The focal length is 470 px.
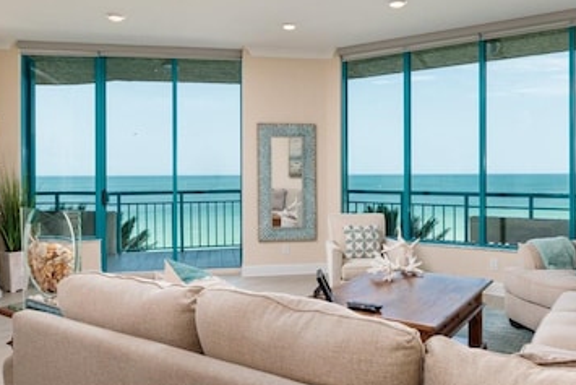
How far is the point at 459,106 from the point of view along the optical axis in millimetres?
5181

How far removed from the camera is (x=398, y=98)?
560 cm

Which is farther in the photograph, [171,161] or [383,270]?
[171,161]

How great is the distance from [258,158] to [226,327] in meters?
4.55

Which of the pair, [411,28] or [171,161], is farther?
[171,161]

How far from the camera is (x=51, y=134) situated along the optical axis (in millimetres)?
5757

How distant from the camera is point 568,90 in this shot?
448 centimetres

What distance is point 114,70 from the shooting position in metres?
5.75

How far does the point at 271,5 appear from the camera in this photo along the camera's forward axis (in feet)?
13.9

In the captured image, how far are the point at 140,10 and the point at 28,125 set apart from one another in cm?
227

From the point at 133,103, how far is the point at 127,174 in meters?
0.88

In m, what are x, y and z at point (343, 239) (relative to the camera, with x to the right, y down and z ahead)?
(0.60, 0.50, 5.07)

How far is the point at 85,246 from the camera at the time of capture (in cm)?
573

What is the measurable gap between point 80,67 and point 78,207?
5.44ft

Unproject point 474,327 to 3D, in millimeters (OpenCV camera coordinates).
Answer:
(1289, 920, 3222)

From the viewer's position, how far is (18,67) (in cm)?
550

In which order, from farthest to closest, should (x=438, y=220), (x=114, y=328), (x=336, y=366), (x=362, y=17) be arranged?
1. (x=438, y=220)
2. (x=362, y=17)
3. (x=114, y=328)
4. (x=336, y=366)

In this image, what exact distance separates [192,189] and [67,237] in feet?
12.5

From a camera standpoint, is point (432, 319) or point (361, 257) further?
point (361, 257)

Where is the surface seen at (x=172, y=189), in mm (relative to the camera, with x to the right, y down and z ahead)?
(-1411, -52, 5975)

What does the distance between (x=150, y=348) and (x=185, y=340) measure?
4.1 inches

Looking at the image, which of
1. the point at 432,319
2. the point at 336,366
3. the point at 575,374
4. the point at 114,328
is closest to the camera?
the point at 575,374

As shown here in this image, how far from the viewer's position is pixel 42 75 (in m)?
5.69
